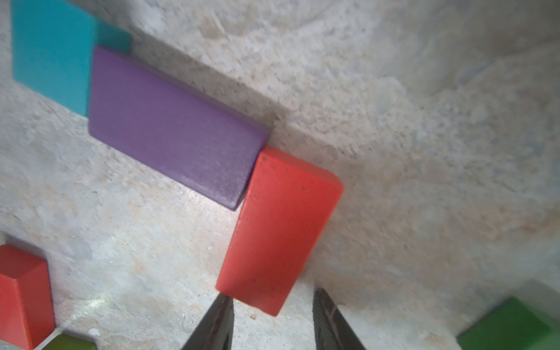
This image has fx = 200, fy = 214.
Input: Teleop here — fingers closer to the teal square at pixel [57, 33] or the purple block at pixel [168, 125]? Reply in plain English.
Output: Among the teal square at pixel [57, 33] and the purple block at pixel [168, 125], the end effector's fingertips are closer to the purple block.
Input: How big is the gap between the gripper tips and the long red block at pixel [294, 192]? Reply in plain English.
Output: Straight-line range from the fingertips to the long red block at pixel [294, 192]: 5.6 cm.
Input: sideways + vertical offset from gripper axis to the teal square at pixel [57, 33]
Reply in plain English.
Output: The sideways and vertical offset from the gripper's axis to the teal square at pixel [57, 33] is 6.9 cm left and 10.0 cm up.
